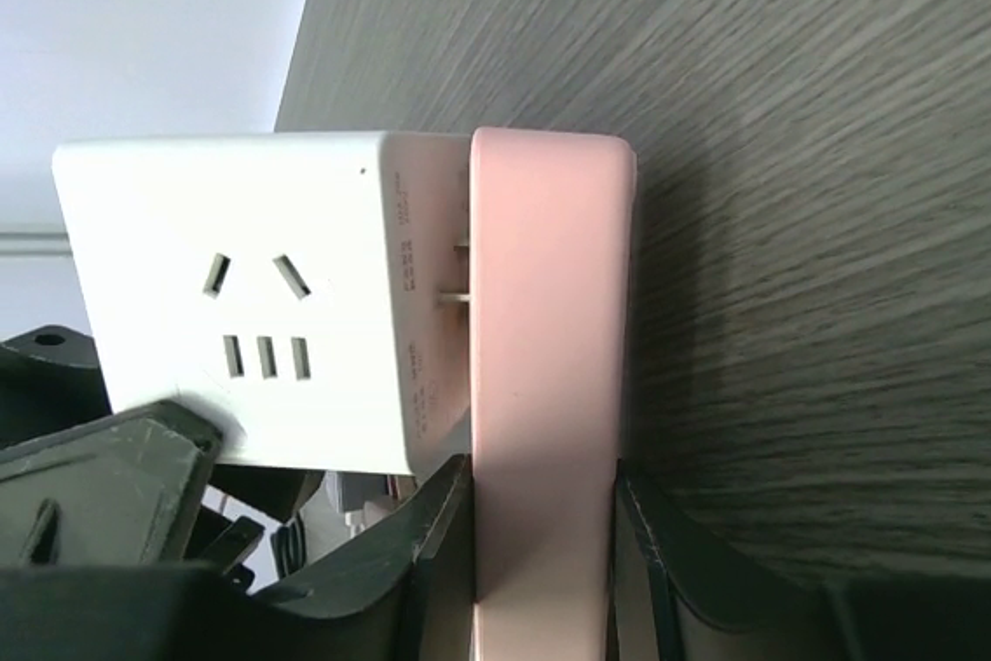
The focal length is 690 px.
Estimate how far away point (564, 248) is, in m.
0.11
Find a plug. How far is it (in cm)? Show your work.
Location: (266, 276)
Opposite edges: (86, 305), (457, 305)
Size in the image = 457 - 86 = 371 px
Real size ≈ 6.0 cm
Depth = focal length * real size / size in the image = 690 * 6.0 / 371 = 11.2 cm
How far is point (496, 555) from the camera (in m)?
0.13
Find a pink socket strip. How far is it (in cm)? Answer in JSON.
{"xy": [552, 194], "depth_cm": 10.9}
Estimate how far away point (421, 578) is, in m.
0.09
